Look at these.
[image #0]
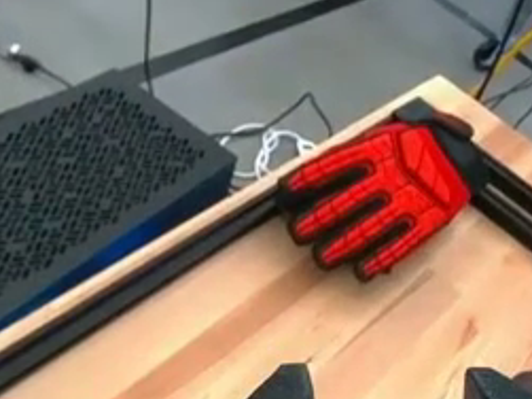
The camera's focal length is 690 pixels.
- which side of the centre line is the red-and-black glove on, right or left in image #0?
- right
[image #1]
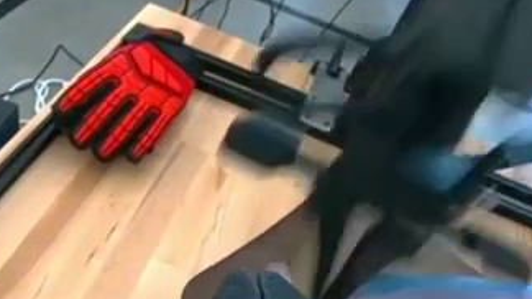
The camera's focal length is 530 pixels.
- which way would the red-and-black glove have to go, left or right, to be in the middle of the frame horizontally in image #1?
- right
